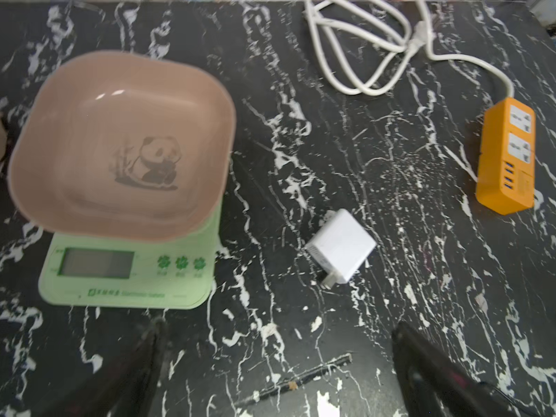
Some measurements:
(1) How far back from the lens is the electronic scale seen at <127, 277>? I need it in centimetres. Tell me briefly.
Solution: Looking through the camera, the electronic scale seen at <127, 277> is about 19.6 cm away.
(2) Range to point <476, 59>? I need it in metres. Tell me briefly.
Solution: Point <476, 59> lies at roughly 0.382 m from the camera.
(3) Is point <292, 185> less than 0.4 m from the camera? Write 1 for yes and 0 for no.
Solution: 1
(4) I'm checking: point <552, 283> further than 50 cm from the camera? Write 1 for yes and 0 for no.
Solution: 0
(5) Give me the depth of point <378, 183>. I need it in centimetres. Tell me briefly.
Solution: From the viewpoint of this photo, point <378, 183> is 28.9 cm away.
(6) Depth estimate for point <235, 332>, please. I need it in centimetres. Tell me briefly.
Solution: In this image, the depth of point <235, 332> is roughly 21.8 cm.
